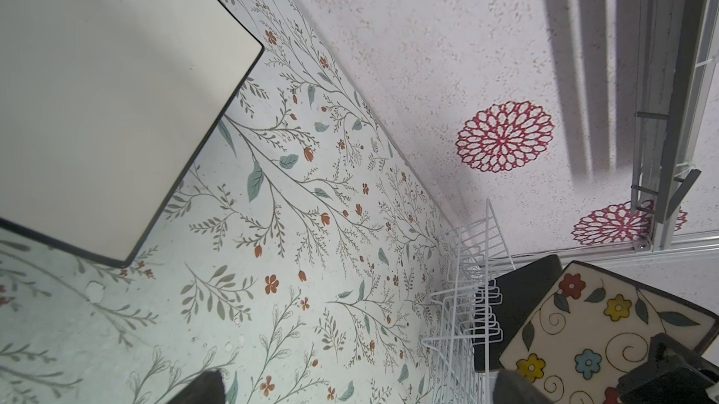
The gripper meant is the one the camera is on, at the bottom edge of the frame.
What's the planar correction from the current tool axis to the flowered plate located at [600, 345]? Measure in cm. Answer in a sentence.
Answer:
Go 32.1 cm right and 22.3 cm down.
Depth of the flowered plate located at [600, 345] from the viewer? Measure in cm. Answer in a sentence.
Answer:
It's 38.5 cm away.
